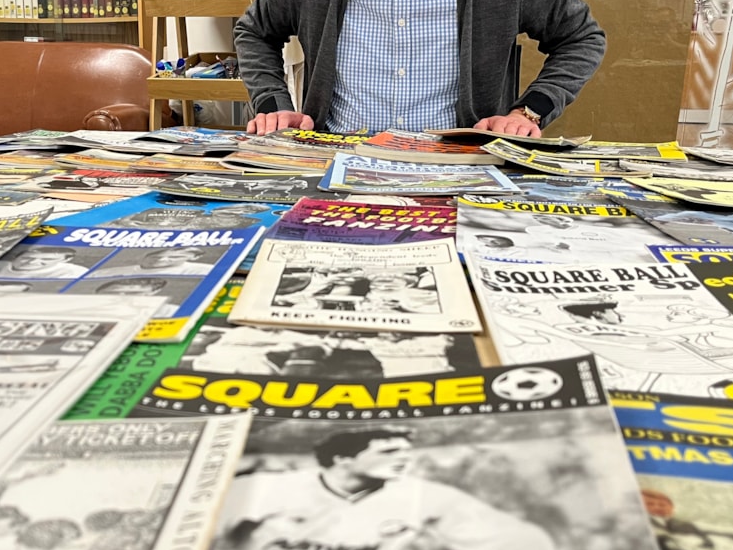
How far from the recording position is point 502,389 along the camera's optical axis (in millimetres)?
403

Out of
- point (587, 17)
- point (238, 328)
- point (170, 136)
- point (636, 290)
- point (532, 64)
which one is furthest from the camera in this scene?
point (532, 64)

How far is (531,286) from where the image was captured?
602 millimetres

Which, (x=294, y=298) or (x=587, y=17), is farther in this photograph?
(x=587, y=17)

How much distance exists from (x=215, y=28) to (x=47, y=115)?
2.33 feet

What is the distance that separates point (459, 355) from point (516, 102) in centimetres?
149

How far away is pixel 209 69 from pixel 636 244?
6.99 feet

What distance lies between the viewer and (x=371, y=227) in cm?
76

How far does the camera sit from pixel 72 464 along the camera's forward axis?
328 mm

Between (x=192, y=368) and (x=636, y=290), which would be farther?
(x=636, y=290)

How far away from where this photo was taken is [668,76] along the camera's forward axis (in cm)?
318

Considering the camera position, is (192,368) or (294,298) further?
(294,298)

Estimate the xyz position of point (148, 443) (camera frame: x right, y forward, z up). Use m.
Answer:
(-0.10, 0.35, -0.07)

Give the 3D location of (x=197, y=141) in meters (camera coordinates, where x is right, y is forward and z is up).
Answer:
(-0.27, 1.28, 0.21)

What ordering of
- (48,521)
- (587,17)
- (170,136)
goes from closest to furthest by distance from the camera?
1. (48,521)
2. (170,136)
3. (587,17)

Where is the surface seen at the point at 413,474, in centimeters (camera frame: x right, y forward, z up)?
(2, 33, -8)

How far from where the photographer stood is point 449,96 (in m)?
1.81

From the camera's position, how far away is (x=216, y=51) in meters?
2.93

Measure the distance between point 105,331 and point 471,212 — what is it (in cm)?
45

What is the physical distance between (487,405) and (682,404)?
0.11m

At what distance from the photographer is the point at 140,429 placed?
1.18 feet

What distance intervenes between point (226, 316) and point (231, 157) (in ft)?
1.98

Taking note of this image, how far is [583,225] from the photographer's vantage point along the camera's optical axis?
829 millimetres
